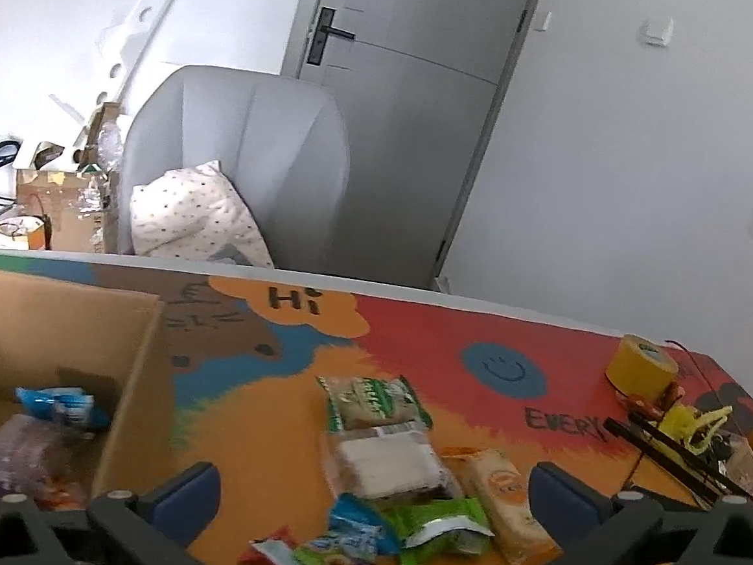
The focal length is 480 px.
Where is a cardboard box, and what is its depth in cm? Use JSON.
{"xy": [25, 371], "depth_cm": 24.8}
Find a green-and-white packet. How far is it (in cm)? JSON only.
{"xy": [375, 400], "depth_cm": 35.4}
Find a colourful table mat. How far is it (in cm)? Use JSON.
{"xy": [252, 431], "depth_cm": 32.6}
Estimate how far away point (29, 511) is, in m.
0.074
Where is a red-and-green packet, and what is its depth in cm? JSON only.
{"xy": [304, 560], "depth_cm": 23.3}
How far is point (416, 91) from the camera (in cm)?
171.3
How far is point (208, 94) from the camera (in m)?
0.872
